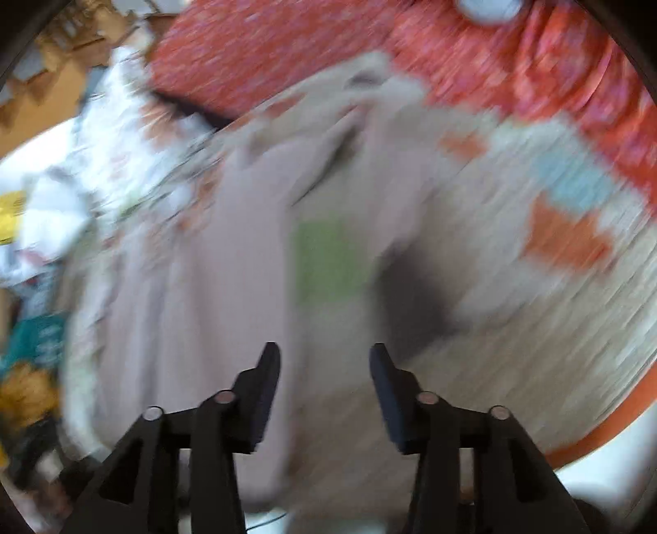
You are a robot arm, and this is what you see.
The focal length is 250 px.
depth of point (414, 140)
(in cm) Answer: Roughly 24.3 cm.
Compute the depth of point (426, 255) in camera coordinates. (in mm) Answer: Looks like 180 mm.
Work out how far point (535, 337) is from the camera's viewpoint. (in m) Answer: 0.121 m or so.
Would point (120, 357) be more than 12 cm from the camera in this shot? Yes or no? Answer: Yes
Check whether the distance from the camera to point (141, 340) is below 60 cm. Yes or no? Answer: Yes
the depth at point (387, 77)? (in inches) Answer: 12.8 in from the camera.
